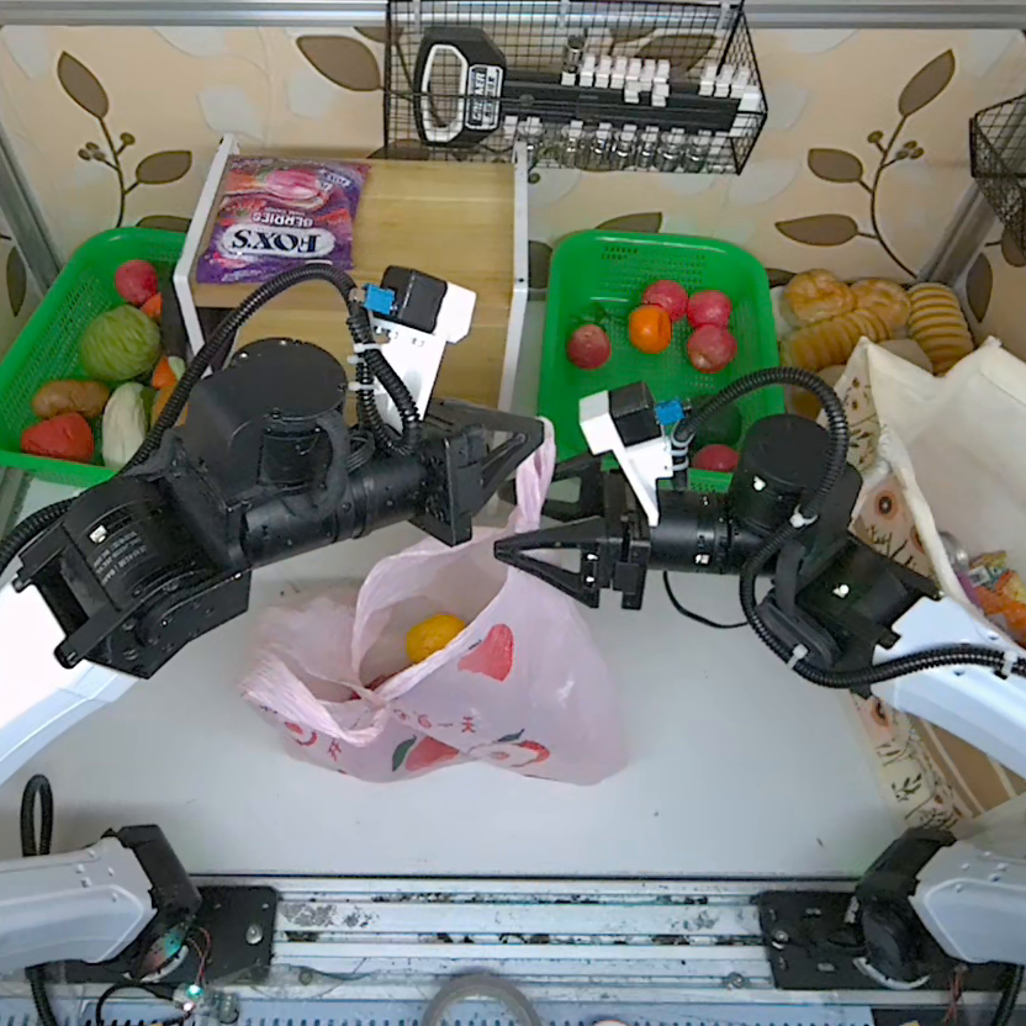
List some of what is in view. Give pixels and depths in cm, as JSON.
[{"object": "white bread tray", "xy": [824, 313], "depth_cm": 115.0}]
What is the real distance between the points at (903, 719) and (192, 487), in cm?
43.3
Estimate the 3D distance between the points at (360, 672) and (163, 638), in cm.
30.8
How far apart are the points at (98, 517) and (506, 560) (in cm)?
29.2
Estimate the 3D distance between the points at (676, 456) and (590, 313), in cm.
58.6
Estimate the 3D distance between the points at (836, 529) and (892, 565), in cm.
7.9
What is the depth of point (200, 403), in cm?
40.0
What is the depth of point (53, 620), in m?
0.404
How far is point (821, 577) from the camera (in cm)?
59.3
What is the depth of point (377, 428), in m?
0.488
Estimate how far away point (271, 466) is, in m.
0.419
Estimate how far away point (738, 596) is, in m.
0.588
